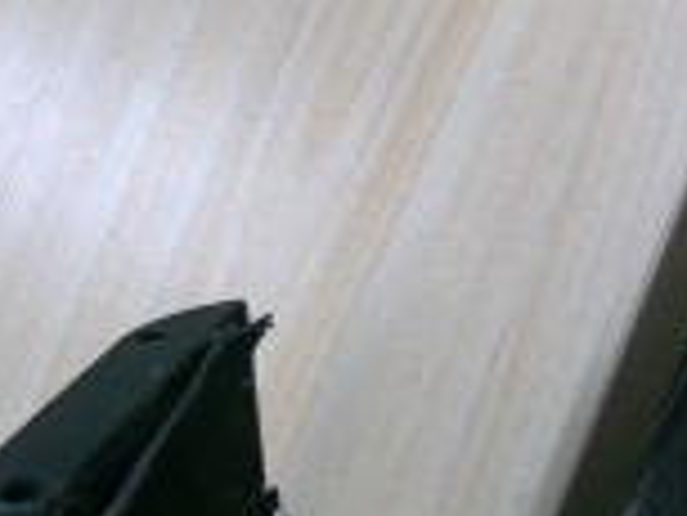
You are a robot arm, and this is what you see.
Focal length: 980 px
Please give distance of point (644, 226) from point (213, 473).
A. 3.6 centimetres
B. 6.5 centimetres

B. 6.5 centimetres

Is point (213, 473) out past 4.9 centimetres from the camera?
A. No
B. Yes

B. Yes

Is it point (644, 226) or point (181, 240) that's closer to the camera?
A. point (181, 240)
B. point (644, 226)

B. point (644, 226)

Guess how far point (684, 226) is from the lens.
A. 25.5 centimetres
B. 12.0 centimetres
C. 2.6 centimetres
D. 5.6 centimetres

B. 12.0 centimetres

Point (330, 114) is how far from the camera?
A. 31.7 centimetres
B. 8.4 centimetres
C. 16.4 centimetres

C. 16.4 centimetres

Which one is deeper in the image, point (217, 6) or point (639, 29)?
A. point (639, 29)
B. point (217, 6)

B. point (217, 6)

